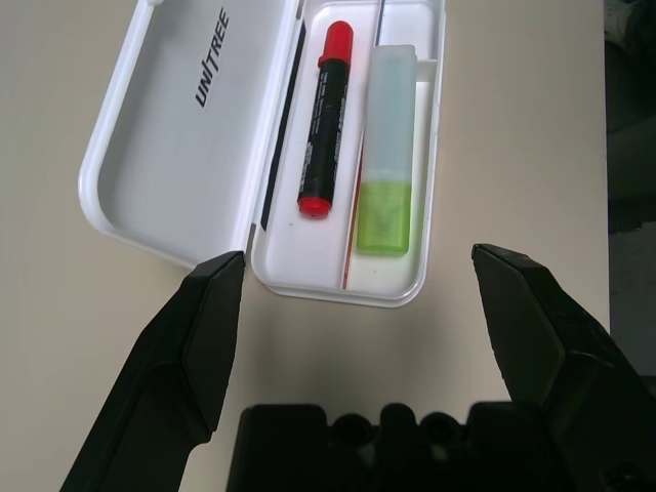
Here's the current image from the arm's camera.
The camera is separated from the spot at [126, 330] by 20.8 centimetres.
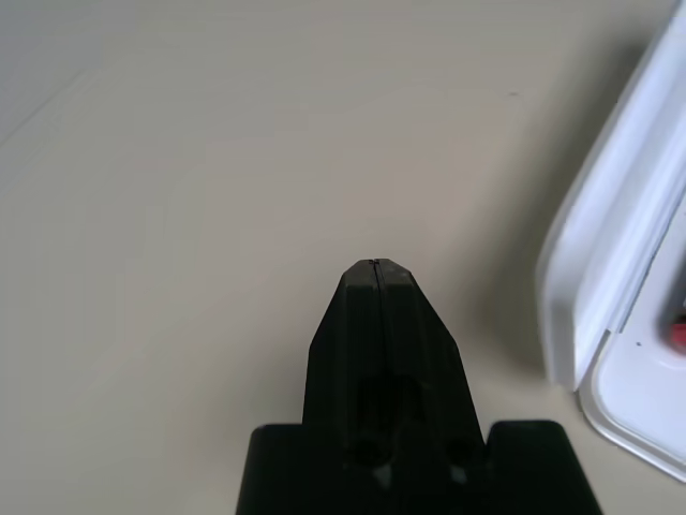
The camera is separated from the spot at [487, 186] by 20.2 centimetres.
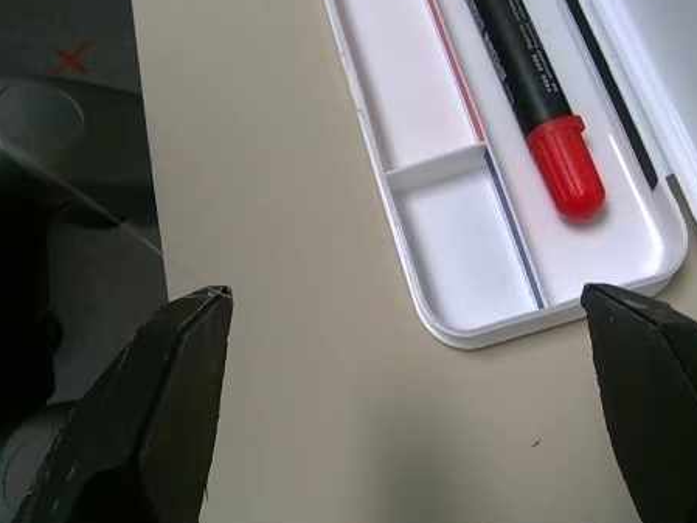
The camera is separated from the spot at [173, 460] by 9.0 centimetres.
